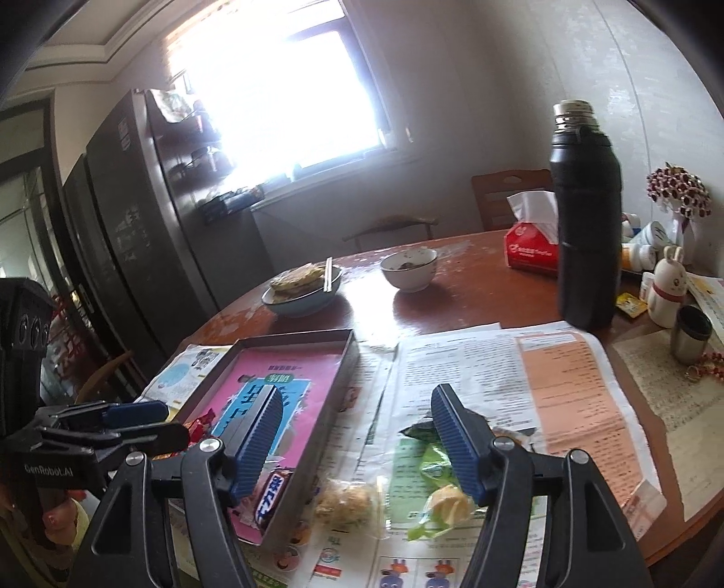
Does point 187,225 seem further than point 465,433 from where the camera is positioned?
Yes

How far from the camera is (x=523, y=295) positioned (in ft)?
1.33

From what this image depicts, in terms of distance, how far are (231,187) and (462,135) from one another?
118.9 cm

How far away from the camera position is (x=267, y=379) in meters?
0.39

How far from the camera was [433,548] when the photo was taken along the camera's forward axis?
151 millimetres

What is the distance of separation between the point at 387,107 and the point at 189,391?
55.53 inches

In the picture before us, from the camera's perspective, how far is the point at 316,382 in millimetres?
356

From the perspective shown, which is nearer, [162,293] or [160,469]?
[160,469]

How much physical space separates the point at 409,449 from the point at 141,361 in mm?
1685

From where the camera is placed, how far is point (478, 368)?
30.5 cm

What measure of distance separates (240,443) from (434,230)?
140.4 cm

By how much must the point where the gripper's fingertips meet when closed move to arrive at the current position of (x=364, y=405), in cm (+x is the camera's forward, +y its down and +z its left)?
(18.4, 6.7, -0.6)

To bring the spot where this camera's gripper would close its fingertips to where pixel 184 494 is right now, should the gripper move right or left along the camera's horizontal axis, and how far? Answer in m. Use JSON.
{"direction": "left", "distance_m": 0.047}

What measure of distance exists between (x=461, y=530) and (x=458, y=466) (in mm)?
147

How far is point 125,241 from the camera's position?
87.0 cm

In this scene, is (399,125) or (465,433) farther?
(399,125)

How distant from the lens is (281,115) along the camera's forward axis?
1.22m

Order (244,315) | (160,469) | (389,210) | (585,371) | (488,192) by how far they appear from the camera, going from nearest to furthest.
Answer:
(160,469), (585,371), (244,315), (488,192), (389,210)

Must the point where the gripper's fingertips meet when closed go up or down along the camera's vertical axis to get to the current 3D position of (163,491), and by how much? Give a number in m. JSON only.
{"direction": "down", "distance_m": 0.018}

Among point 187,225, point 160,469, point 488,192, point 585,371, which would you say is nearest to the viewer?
point 160,469

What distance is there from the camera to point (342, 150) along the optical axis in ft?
4.29

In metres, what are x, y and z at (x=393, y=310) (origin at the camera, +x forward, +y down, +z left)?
(0.489, -0.010, -0.061)

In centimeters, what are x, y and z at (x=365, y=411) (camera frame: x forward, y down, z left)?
(30.5, 10.8, -0.7)

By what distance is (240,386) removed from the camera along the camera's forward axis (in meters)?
0.39

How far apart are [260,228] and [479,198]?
1157mm

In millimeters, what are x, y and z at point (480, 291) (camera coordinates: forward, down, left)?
(461, -45, -217)

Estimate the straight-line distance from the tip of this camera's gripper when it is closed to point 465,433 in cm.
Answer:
5.9
